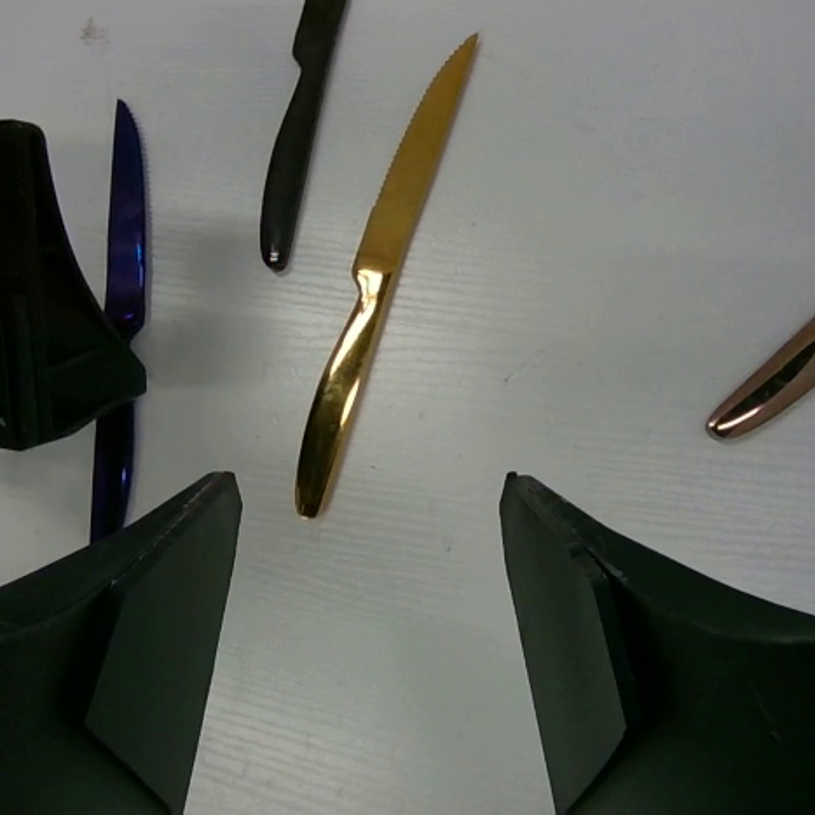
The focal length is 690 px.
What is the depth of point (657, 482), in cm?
25.0
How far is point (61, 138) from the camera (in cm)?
33.5
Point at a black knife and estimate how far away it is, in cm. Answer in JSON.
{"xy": [323, 13], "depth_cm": 31.0}
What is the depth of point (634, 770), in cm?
7.3
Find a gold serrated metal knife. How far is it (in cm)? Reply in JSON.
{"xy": [409, 182], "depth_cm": 28.8}
